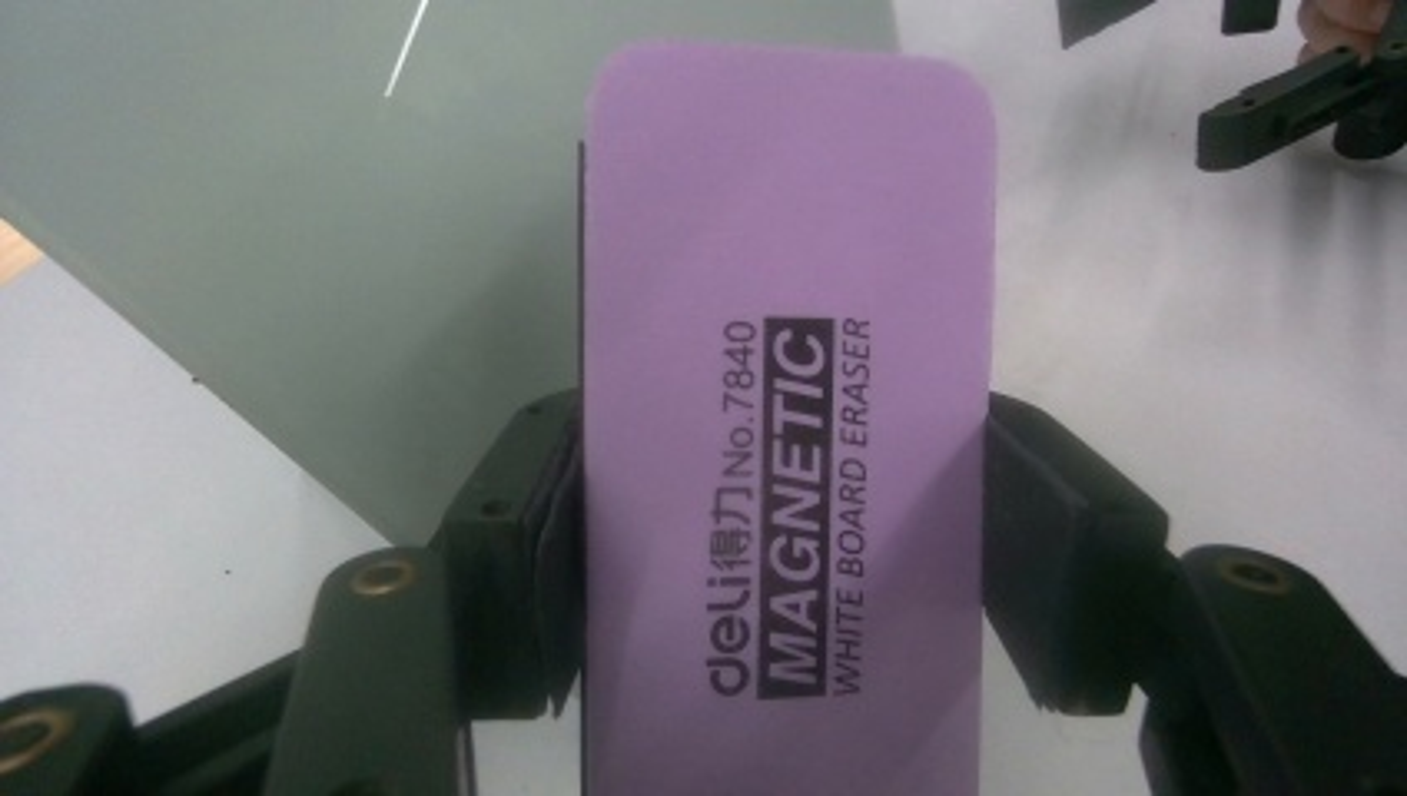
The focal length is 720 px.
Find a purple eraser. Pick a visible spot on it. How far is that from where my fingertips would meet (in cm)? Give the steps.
Where the fingertips would meet: pixel (765, 446), depth: about 11.4 cm
Purple eraser: pixel (788, 313), depth: about 7.7 cm
Forward = object depth - fingertip depth = 7.7 - 11.4 = -3.7 cm
Right of the fingertips: about -0.1 cm
Down from the fingertips: about -1.7 cm
Distance = sqrt(forward^2 + right^2 + down^2) = sqrt((-3.7)^2 + (-0.1)^2 + (-1.7)^2) = 4.1 cm
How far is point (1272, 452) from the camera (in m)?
0.23
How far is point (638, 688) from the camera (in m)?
0.08
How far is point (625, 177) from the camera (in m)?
0.08
